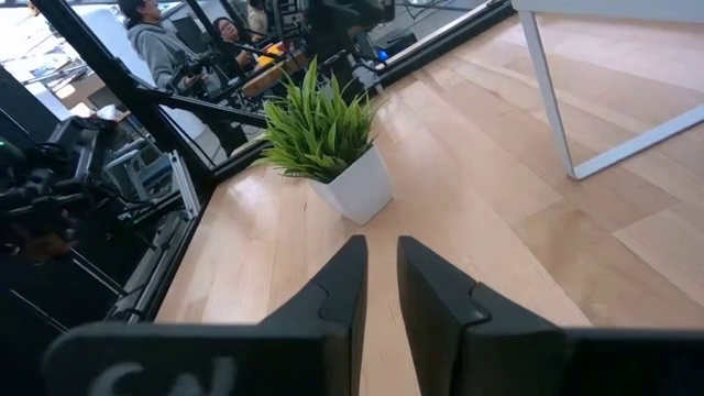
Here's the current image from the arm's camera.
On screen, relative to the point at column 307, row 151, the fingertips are lower.
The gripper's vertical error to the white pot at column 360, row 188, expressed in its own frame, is 0.067 m down.
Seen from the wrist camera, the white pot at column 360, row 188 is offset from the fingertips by 0.002 m left.
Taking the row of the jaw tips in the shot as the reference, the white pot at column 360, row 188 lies above it.
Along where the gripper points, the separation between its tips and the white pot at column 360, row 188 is 0.264 m.
